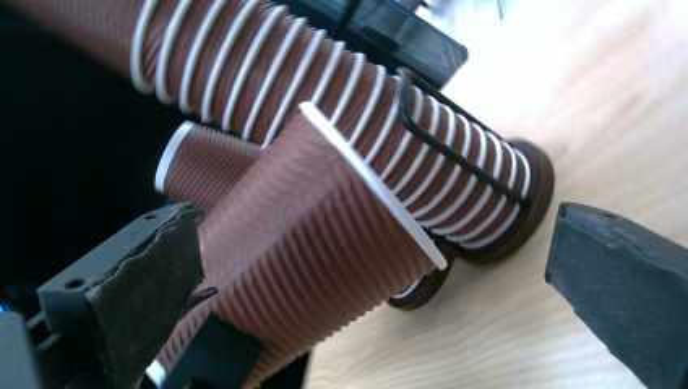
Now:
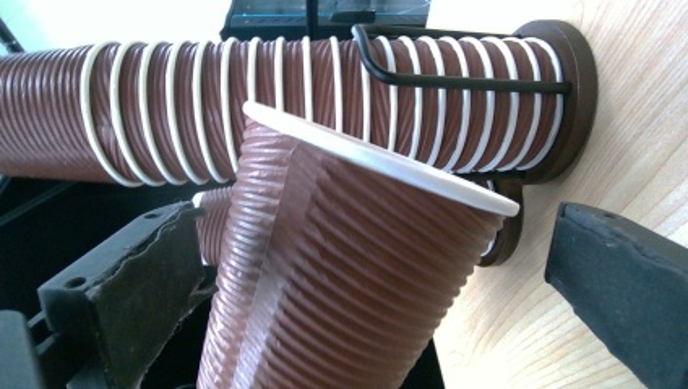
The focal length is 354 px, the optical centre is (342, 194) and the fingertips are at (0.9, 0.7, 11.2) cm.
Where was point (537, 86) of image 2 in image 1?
[507, 191]
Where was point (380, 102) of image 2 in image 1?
[393, 140]
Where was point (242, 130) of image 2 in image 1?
[275, 102]
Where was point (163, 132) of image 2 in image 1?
[206, 64]
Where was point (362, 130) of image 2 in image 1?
[368, 153]
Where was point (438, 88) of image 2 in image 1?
[441, 153]
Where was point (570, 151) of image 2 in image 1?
[504, 250]
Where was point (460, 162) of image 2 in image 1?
[424, 217]
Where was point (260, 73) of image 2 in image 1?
[313, 65]
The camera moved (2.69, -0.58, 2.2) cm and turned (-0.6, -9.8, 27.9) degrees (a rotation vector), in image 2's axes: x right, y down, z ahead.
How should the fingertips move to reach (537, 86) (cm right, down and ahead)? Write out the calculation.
In image 1: (507, 191)
Lens distortion: small
Corrected for the turn = (507, 191) rotated by (0.6, 9.8, -27.9) degrees = (561, 87)
Shift in x = 561 - 537 = 24 px
Pixels from centre = 561 - 342 = 219 px
Depth = (focal length · move right - pixels from centre · move ahead) / shift = (354 · 2.69 - 219 · 2.2) / 24 = (952.26 - 481.8) / 24 = 470.46 / 24 = 19.6 cm
Right of the camera = (x - centre x) · depth / focal length = (537 - 342) · 19.6 / 354 = 10.8 cm
Down from the camera = (y - centre y) · depth / focal length = (86 - 194) · 19.6 / 354 = -6.0 cm
Offset = (right, down, depth) - fingertips = (10.8, -6.0, 19.6) - (0.9, 0.7, 11.2) = (9.9, -6.7, 8.4) cm
Between the fingers? no
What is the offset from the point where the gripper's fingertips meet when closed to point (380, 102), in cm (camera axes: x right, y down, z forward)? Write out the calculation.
In image 1: (393, 140)
Lens distortion: small
Corrected for the turn = (393, 140) rotated by (0.6, 9.8, -27.9) degrees = (421, 101)
Shift in x = 421 - 380 = 41 px
Pixels from centre = 421 - 342 = 79 px
Depth = (focal length · move right - pixels from centre · move ahead) / shift = (354 · 2.69 - 79 · 2.2) / 41 = (952.26 - 173.8) / 41 = 778.46 / 41 = 19.0 cm
Right of the camera = (x - centre x) · depth / focal length = (380 - 342) · 19.0 / 354 = 2.0 cm
Down from the camera = (y - centre y) · depth / focal length = (102 - 194) · 19.0 / 354 = -4.9 cm
Offset = (right, down, depth) - fingertips = (2.0, -4.9, 19.0) - (0.9, 0.7, 11.2) = (1.1, -5.6, 7.8) cm
Between the fingers? no
